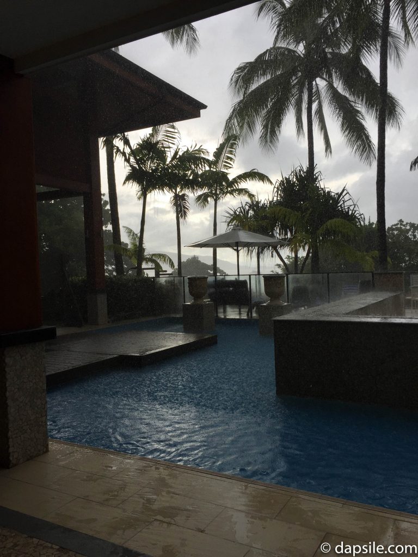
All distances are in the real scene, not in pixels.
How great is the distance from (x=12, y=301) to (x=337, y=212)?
49.6 ft

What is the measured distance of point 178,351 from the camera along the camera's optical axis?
8188mm

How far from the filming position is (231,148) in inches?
834

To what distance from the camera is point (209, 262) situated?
259 ft

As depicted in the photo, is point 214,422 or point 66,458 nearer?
point 66,458

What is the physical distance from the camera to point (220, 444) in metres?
3.95

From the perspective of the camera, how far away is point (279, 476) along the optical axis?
129 inches

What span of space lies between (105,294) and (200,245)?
2.86 meters

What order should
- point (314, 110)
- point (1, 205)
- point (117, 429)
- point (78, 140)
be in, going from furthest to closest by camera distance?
point (314, 110) → point (78, 140) → point (117, 429) → point (1, 205)

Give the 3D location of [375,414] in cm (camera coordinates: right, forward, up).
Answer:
(163, 452, -133)

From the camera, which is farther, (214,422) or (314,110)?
(314,110)

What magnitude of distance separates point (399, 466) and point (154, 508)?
193 centimetres

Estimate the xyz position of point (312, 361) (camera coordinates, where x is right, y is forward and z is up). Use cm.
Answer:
(112, 500, -90)

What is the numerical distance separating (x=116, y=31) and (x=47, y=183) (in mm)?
8507

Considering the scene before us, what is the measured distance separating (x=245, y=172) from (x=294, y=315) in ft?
55.6

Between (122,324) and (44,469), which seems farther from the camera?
(122,324)

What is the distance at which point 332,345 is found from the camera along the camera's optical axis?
4.86 meters

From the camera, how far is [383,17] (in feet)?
45.8

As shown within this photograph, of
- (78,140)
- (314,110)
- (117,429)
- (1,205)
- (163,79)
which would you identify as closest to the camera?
(1,205)

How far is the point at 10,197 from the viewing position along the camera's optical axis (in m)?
3.11

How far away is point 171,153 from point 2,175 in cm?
1315

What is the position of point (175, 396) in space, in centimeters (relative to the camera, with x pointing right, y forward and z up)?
(-41, 562, -143)

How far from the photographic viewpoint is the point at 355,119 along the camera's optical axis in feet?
64.5
